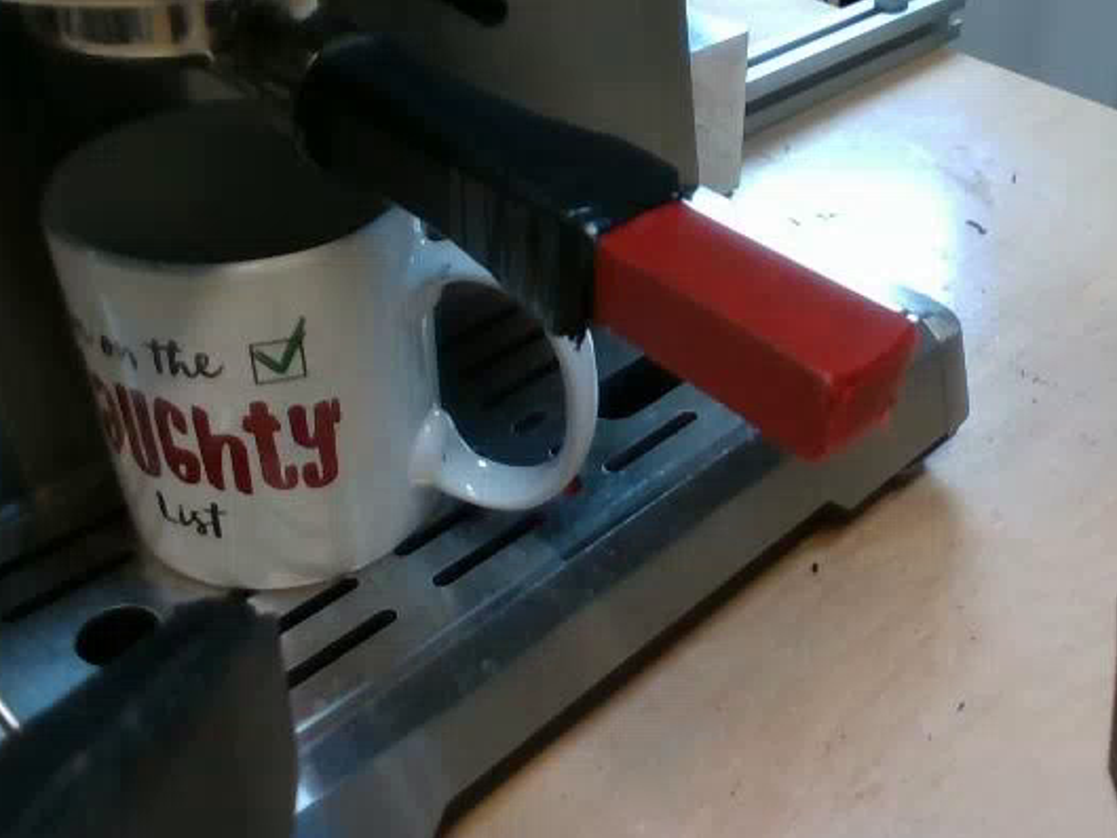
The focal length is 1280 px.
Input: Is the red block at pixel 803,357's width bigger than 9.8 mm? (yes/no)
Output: Yes
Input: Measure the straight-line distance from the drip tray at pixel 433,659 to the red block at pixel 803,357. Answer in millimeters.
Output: 166
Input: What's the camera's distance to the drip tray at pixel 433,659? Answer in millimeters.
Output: 304
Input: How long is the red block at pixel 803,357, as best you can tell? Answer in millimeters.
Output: 49
